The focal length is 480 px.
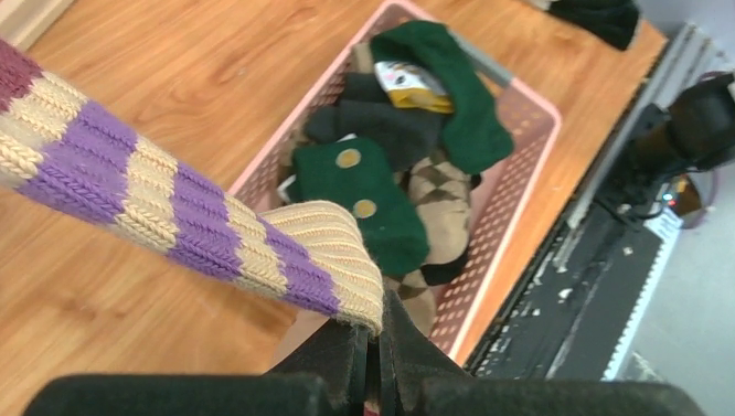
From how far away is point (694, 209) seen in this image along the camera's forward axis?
603 millimetres

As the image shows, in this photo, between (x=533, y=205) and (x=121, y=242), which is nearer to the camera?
(x=121, y=242)

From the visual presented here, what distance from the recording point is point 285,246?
98 millimetres

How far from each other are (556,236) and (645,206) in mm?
136

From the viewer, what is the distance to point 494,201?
1.556 feet

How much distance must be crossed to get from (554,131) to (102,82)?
1.396 ft

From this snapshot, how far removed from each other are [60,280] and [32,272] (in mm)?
21

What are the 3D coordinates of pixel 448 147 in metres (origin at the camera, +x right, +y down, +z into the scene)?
(0.072, -0.053, 0.425)

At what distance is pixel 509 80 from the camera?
0.473 metres

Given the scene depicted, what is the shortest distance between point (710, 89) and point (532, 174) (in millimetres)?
220

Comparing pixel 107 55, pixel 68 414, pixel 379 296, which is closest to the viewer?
pixel 68 414

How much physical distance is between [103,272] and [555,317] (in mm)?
428

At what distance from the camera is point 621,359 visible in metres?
0.491

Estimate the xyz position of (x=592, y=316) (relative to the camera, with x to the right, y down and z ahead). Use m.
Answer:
(0.242, 0.116, 0.500)

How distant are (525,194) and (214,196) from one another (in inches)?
14.85

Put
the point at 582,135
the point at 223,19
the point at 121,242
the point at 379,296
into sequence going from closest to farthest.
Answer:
1. the point at 379,296
2. the point at 121,242
3. the point at 223,19
4. the point at 582,135

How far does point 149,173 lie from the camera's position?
0.260ft

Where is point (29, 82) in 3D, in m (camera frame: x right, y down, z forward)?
(-0.050, -0.019, 0.072)

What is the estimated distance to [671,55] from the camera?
0.709 m

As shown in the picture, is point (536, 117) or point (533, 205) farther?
point (533, 205)

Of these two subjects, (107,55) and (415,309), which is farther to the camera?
(107,55)

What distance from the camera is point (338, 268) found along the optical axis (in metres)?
0.111

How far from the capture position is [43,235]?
1.253ft
